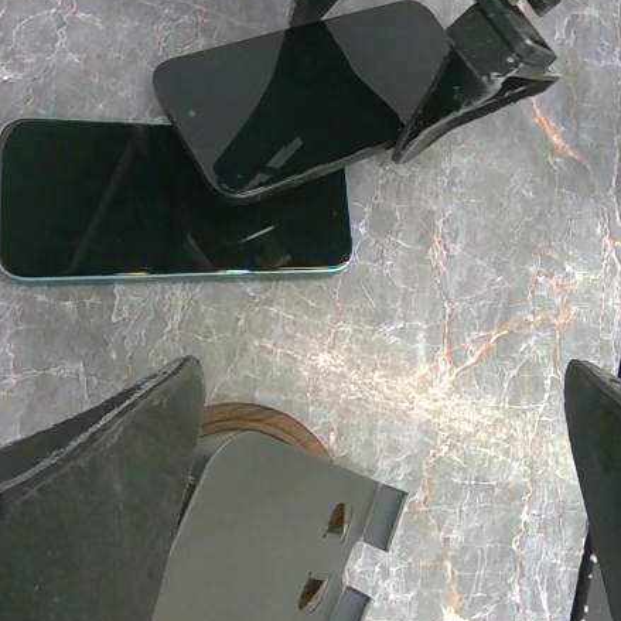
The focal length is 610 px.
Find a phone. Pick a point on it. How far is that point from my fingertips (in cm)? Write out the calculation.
Where the fingertips would meet: at (386, 377), depth ≈ 14.9 cm
Phone: at (112, 212), depth ≈ 25.7 cm
Ahead = object depth - fingertip depth = 25.7 - 14.9 = 10.8 cm
Right of the fingertips ≈ -11.7 cm
Down from the fingertips ≈ -5.6 cm
Straight-line distance = √(ahead² + right² + down²) = √(10.8² + (-11.7)² + (-5.6)²) = 16.9 cm
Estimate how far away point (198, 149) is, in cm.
26.1
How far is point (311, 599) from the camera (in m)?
0.236
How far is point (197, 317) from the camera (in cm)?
26.6
